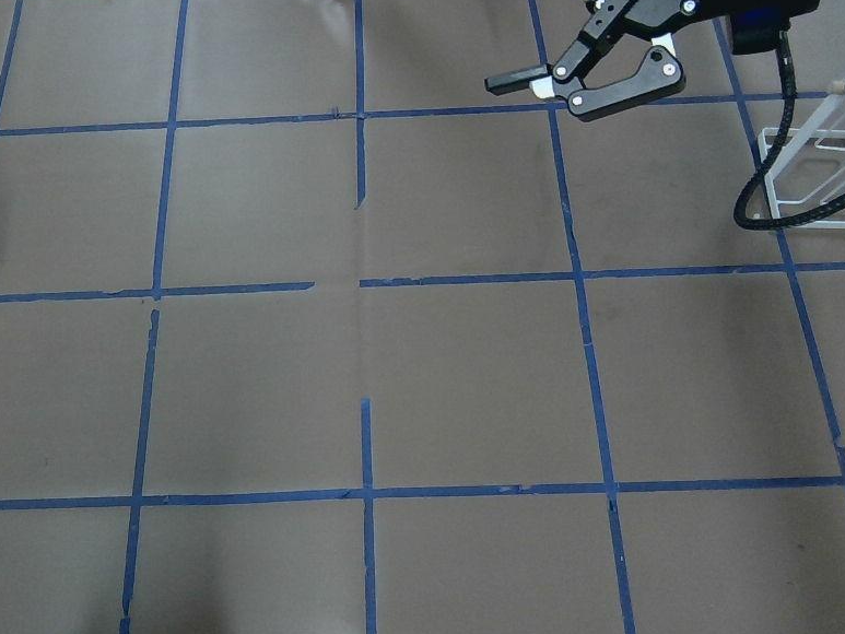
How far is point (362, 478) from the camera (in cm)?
79.2
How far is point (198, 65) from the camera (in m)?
1.033
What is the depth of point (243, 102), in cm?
99.8
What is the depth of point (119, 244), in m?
0.922
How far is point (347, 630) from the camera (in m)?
0.730
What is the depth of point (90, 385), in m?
0.853
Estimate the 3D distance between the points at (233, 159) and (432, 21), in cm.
33.6
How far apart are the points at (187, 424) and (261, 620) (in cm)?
21.5
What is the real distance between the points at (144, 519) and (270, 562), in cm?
13.8
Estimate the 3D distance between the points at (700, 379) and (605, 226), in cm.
20.4
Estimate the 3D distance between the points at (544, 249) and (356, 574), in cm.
41.9
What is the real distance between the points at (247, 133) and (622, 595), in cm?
68.0
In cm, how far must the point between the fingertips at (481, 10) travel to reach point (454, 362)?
45.7
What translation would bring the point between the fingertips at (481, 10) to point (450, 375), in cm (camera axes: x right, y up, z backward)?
3.4, -25.5, -38.4
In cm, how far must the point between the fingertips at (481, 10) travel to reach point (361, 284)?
46.4
